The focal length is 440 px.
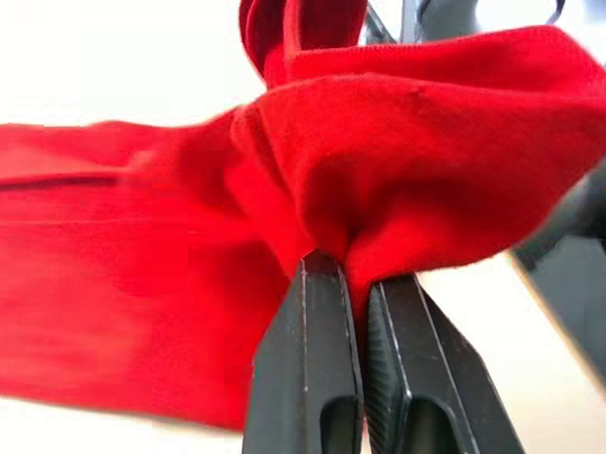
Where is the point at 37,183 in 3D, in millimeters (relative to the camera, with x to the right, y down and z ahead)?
(-144, -24, 236)

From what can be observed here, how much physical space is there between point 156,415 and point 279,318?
127 mm

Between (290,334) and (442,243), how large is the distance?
2.8cm

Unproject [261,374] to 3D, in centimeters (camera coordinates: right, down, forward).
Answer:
(-0.6, 2.1, 6.2)

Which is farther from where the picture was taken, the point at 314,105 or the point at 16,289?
the point at 16,289

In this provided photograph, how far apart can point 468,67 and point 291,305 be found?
0.150ft

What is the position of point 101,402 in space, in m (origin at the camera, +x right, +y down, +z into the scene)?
(-0.079, 0.069, 0.172)

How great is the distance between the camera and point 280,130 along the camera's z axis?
0.078m

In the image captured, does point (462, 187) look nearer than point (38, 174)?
Yes

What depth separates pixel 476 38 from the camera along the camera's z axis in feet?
0.216

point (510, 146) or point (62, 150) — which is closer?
point (510, 146)

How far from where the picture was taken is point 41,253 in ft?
0.717

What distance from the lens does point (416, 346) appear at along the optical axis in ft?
0.209

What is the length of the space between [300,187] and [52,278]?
0.183 metres

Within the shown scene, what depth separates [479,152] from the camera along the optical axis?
6.2cm

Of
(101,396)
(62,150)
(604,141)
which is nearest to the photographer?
(604,141)

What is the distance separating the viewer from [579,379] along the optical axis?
16.4 centimetres

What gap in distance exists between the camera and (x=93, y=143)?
0.241m

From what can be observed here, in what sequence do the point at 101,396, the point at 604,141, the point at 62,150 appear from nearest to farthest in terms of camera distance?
the point at 604,141 < the point at 101,396 < the point at 62,150

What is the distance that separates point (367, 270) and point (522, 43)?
0.135 ft

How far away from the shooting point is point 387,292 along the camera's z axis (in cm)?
6.9

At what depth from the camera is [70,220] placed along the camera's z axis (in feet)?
0.734
